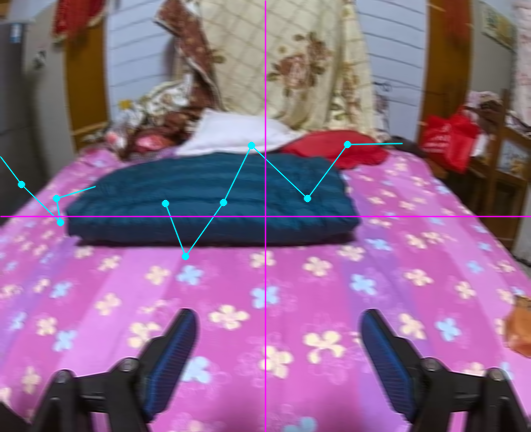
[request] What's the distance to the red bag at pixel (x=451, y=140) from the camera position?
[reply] Around 945 mm.
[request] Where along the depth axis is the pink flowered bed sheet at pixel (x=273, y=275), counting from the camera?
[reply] Around 350 mm.
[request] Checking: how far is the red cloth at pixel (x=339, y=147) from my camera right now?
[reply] Around 769 mm.
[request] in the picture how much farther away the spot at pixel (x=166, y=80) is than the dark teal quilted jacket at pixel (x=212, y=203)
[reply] Around 745 mm.
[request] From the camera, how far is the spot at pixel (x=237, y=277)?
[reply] Around 347 mm.
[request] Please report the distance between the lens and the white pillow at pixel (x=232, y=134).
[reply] Around 843 mm.
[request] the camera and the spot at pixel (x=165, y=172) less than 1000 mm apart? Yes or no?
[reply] Yes.
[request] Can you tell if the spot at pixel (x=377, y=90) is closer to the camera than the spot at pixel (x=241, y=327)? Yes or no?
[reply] No.
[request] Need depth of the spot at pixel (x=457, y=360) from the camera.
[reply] Around 203 mm.
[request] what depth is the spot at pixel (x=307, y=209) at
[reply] Around 397 mm.
